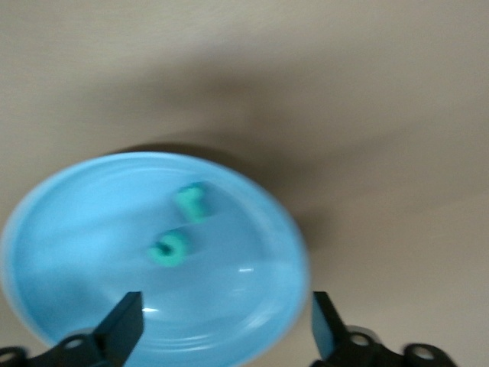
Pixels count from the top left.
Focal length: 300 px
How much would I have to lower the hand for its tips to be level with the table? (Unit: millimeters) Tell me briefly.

To bring its tips level with the table, the hand must descend 61 mm.

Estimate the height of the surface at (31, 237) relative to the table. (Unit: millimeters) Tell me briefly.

Relative to the table, the height of the surface at (31, 237) is 17 mm.

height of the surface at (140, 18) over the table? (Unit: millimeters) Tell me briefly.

Measured up from the table, the surface at (140, 18) is at 0 mm.

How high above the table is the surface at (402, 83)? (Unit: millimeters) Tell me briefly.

The surface at (402, 83) is 0 mm above the table.

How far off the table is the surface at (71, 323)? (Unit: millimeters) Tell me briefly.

Relative to the table, the height of the surface at (71, 323) is 16 mm.

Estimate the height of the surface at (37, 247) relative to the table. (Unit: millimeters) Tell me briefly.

Measured up from the table, the surface at (37, 247) is at 15 mm.

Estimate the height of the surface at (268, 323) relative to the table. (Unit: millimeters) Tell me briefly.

The surface at (268, 323) is 19 mm above the table.

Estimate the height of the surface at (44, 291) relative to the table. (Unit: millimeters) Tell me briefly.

The surface at (44, 291) is 16 mm above the table.

